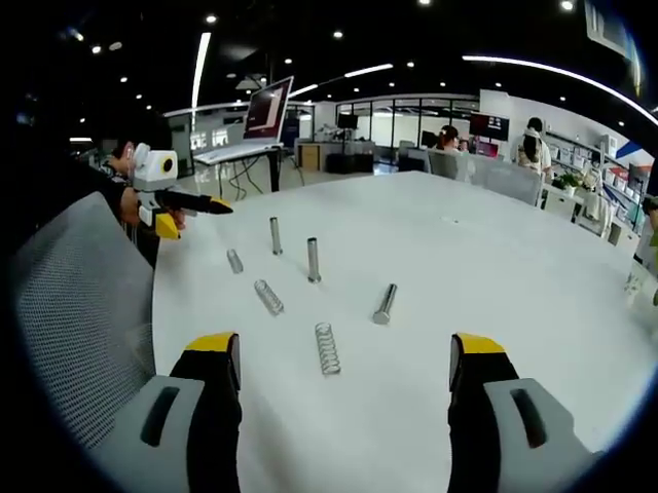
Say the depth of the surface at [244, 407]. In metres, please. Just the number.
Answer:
0.124
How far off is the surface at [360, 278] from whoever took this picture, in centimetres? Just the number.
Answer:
28.0
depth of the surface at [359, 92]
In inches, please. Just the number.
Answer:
188.9
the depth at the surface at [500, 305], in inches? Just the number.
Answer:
8.5
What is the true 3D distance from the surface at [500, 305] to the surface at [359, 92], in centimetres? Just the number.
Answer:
615.0
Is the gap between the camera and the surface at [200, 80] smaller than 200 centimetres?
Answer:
no
